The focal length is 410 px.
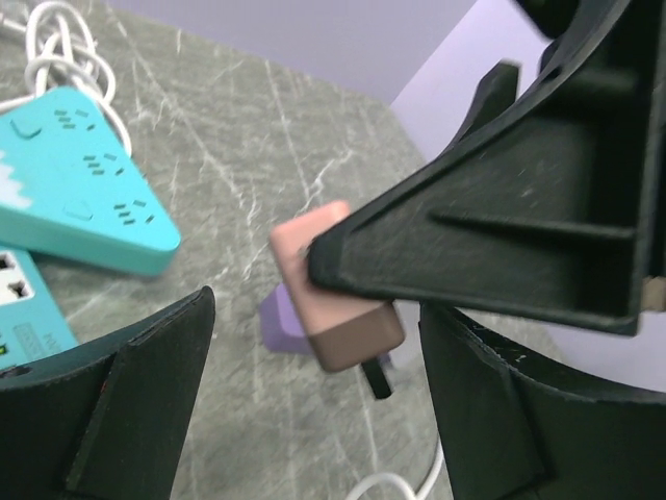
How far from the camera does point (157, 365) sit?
0.102 m

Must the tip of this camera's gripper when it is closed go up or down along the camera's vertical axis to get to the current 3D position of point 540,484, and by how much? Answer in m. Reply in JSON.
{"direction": "down", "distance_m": 0.021}

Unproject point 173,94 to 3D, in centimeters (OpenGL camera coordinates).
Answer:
(-18.2, 18.2, -46.6)

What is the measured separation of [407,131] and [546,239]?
85.2 cm

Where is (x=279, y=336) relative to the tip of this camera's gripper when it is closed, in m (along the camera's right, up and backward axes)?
(-0.036, -0.050, -0.177)

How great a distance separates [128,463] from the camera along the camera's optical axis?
0.088 metres

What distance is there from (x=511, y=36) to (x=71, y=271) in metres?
0.797

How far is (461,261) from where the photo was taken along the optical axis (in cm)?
10.6

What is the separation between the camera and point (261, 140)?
520 mm

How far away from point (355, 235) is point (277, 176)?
40.4 cm

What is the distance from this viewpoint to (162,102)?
44.7cm

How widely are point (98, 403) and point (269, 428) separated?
243 millimetres

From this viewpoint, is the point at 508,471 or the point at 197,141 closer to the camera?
the point at 508,471

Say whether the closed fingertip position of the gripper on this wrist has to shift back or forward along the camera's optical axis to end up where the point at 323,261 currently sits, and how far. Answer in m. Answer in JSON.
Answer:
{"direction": "back", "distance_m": 0.045}

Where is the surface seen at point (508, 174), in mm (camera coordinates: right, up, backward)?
(47, 21, -107)

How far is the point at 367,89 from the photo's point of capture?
2.795 ft

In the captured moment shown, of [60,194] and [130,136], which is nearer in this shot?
[60,194]

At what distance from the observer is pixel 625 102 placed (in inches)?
4.05

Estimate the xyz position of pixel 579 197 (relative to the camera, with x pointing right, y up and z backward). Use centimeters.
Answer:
(6.6, 1.5, -10.8)

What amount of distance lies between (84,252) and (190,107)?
280mm

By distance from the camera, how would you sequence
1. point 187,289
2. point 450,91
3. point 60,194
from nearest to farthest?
1. point 60,194
2. point 187,289
3. point 450,91

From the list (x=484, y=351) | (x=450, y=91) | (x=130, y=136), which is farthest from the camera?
(x=450, y=91)

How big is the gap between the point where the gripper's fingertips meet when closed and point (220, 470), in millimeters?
179

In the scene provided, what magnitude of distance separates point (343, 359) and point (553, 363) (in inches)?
2.04

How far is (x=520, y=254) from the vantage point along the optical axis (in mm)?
107

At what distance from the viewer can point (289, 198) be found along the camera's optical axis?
48.0 cm

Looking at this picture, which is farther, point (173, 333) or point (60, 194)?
point (60, 194)
